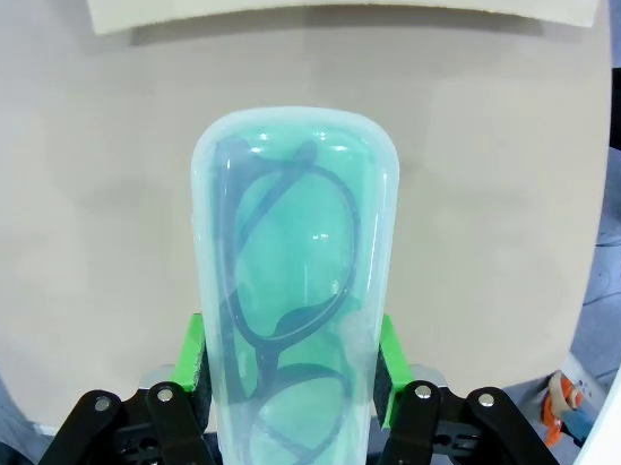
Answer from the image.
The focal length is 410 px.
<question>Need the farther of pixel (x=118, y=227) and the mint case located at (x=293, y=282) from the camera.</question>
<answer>Pixel (x=118, y=227) is more distant.</answer>
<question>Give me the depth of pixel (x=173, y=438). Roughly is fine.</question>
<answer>The depth is 8 cm.</answer>
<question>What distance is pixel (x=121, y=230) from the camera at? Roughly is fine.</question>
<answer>Maybe 28 cm.</answer>
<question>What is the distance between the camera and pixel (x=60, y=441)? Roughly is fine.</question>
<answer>8 cm from the camera.</answer>
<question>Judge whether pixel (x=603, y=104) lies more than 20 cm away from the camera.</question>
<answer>Yes</answer>
